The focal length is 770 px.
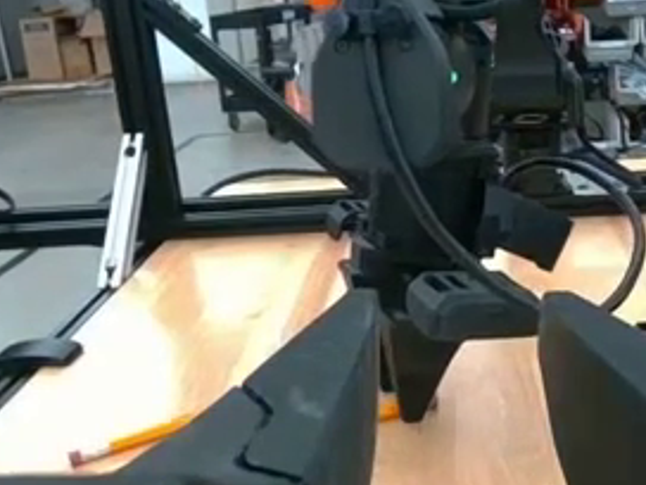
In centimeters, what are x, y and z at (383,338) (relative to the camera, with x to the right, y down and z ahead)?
(3.2, 4.9, 40.1)

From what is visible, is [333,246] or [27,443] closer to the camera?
[27,443]

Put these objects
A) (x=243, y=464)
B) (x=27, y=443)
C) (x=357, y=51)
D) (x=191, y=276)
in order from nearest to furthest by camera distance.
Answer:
(x=243, y=464) < (x=357, y=51) < (x=27, y=443) < (x=191, y=276)

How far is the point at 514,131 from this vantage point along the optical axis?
2.224ft

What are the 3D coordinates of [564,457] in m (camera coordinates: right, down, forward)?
(0.030, 0.026, 0.093)

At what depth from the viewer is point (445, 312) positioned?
1.086ft

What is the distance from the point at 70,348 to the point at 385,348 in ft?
0.810

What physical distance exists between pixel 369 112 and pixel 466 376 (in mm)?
215

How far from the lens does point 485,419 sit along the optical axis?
0.415 meters

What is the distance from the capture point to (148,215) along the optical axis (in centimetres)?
74.2

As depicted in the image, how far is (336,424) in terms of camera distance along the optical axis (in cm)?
7.1

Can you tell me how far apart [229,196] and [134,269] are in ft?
0.460

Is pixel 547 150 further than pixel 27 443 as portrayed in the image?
Yes

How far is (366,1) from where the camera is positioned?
0.299 metres

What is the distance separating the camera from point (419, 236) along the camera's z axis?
0.377 meters

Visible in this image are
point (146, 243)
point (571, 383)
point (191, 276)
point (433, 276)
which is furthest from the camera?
point (146, 243)

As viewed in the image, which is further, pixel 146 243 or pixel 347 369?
pixel 146 243

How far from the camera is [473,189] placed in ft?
1.260

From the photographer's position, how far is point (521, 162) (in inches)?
26.41

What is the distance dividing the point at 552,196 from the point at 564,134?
2.34 inches

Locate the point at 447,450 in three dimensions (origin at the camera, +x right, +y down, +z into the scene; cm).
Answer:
(6.5, 10.6, 39.6)

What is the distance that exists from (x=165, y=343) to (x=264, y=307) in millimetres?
78

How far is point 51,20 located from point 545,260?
17.668 ft
